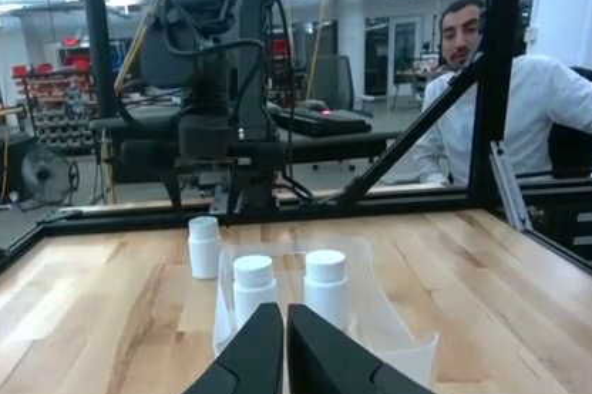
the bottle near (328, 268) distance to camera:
38.0 centimetres
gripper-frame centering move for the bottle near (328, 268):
right: 6.0 centimetres, then down: 9.3 centimetres
